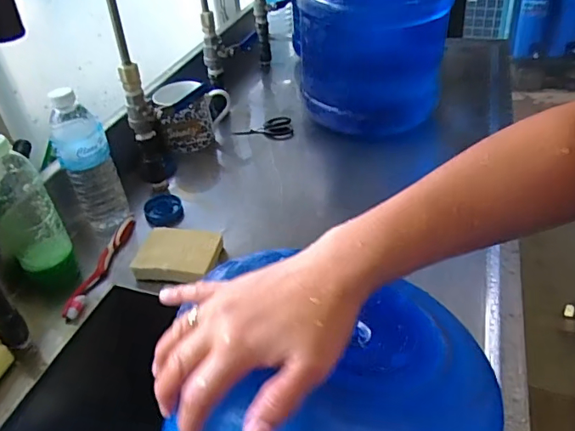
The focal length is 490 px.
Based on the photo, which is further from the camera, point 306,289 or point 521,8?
point 521,8

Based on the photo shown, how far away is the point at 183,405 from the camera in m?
0.304

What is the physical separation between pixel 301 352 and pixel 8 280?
47.6 centimetres

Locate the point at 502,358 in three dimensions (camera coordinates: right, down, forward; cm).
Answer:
(21.5, 14.2, 50.6)

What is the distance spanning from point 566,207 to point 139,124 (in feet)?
1.789

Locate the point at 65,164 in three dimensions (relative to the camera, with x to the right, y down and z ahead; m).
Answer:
(-0.290, -0.067, 0.640)

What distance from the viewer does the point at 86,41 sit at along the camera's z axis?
0.797 metres

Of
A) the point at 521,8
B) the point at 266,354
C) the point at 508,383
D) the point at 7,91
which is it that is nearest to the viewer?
the point at 266,354

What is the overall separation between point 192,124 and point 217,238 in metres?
0.256

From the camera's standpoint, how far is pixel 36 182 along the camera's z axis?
56.1 cm

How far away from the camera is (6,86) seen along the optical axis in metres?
0.677

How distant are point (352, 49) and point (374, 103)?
0.106 metres

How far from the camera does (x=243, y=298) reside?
12.37 inches

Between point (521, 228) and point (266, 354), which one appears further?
point (521, 228)

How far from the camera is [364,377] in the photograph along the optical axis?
0.337m

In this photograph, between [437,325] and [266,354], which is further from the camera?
[437,325]

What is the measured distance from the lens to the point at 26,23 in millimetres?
709

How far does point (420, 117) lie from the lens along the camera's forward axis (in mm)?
840

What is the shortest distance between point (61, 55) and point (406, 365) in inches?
27.68

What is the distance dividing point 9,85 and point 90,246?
25.4 centimetres

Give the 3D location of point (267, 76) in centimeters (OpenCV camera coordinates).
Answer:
(-4.5, -32.2, 112.6)

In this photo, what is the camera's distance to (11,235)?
582 millimetres

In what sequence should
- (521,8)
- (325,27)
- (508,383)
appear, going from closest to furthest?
(508,383) < (325,27) < (521,8)
